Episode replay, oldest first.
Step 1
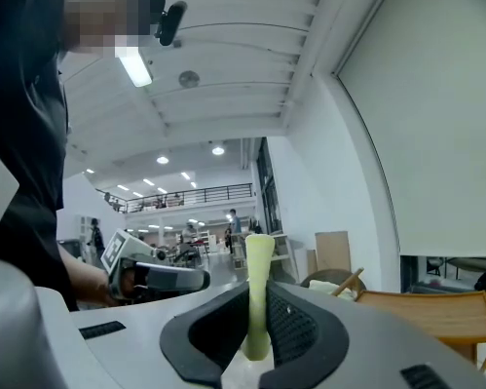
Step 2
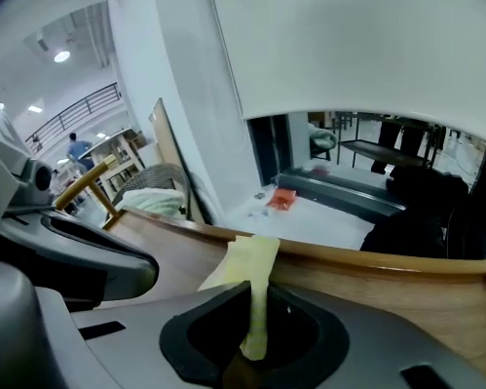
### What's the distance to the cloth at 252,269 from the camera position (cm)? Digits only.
11

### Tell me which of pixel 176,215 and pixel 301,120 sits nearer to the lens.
pixel 176,215

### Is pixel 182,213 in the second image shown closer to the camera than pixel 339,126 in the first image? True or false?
true

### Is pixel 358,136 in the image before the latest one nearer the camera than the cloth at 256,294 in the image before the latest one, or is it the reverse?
cloth at 256,294 in the image before the latest one

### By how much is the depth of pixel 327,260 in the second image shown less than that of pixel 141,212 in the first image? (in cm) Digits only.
387

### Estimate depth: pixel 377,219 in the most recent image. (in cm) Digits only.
38

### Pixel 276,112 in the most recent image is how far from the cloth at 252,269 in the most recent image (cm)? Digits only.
47

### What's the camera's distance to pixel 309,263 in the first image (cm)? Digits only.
173

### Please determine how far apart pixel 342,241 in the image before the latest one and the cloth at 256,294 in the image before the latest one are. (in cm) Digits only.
140

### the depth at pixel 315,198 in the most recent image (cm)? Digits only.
58

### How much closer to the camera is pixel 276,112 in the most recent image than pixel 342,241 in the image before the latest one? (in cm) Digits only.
69

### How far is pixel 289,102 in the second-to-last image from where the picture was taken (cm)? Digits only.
179

